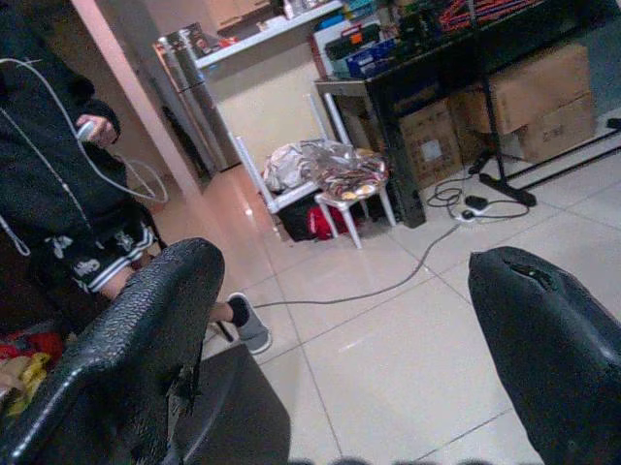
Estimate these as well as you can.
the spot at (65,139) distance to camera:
1022mm.
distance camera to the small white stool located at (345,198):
1681mm.
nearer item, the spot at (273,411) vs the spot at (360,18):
The spot at (273,411).
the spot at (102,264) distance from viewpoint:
1100mm.
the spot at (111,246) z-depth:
1111mm.
